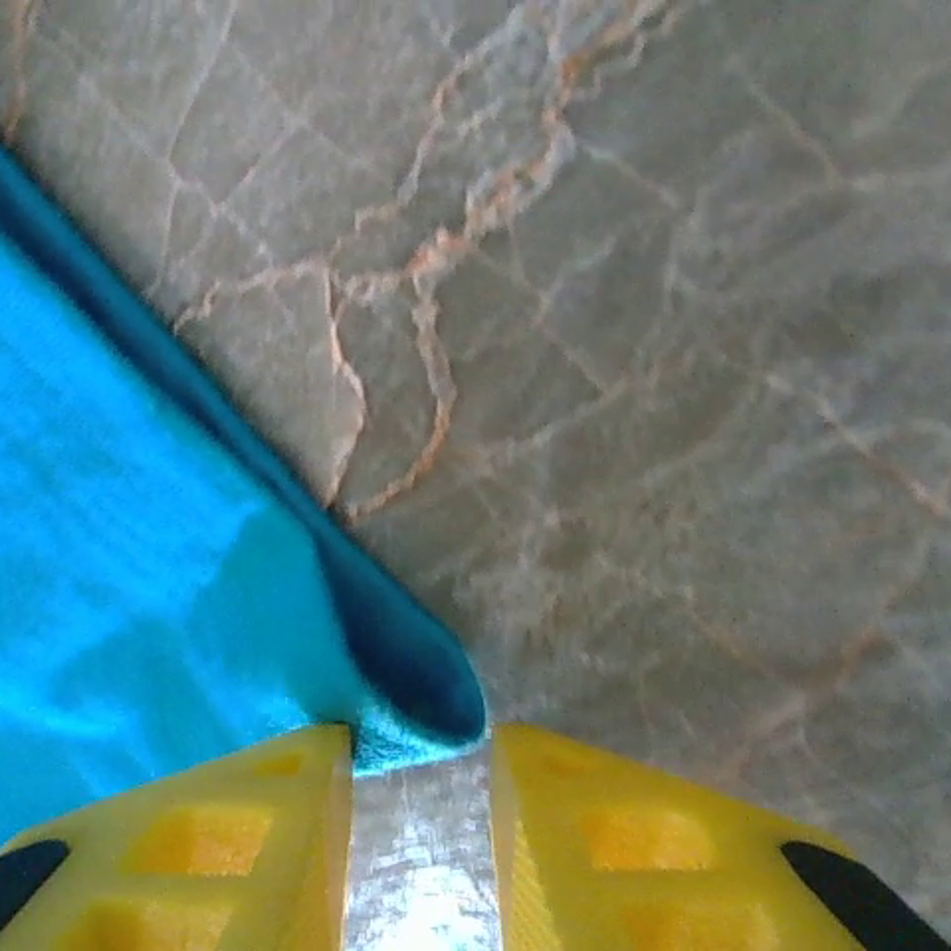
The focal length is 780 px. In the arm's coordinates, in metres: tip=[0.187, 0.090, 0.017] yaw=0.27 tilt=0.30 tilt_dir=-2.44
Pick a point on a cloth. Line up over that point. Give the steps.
Cloth: pixel (62, 589)
Where the gripper would land: (423, 759)
Error right in the image ≈ -0.048 m
Error up in the image ≈ 0.013 m
Image right, in the arm's axes = (cos(yaw), sin(yaw)) = (cos(0.27), sin(0.27)) = (0.964, 0.267)
Image up, in the arm's axes = (-sin(yaw), cos(yaw)) = (-0.267, 0.964)
Move = error right × image right + error up × image up = -0.048 × (0.964, 0.267) + 0.013 × (-0.267, 0.964) = (-0.050, 0.000) m
New position = tip + move = (0.187, 0.090) + (-0.050, 0.000) = (0.137, 0.090) m
Length of the move = √((-0.050)² + 0.000²) = 0.050 m
Already lined up (within 0.02 m)? 0.050 ≥ 0.02, so no
